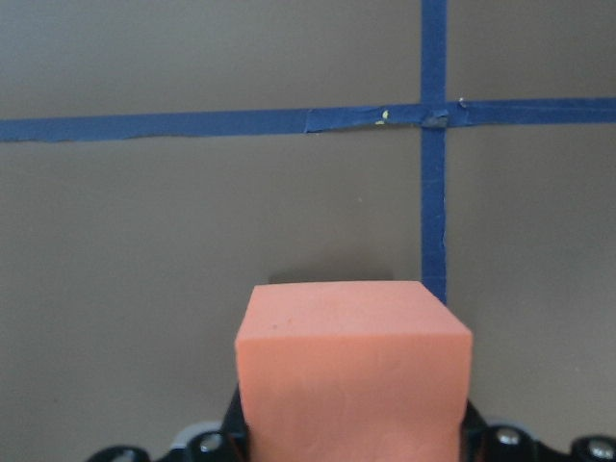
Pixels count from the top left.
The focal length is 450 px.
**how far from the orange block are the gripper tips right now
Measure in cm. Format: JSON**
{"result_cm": 3.8}

